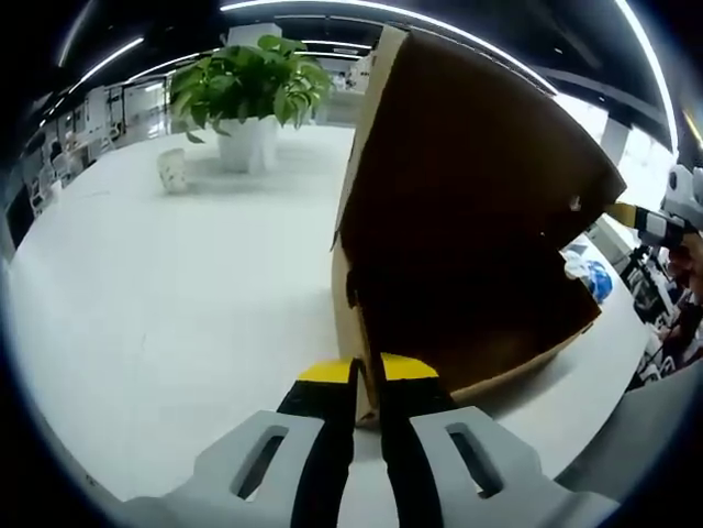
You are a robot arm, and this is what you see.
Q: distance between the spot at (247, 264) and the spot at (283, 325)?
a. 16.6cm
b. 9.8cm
b. 9.8cm
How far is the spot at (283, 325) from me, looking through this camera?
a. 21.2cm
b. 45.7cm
a. 21.2cm
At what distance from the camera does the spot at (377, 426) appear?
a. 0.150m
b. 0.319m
a. 0.150m
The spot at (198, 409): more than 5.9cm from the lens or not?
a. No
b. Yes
b. Yes
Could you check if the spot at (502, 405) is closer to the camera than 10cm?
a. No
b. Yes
a. No
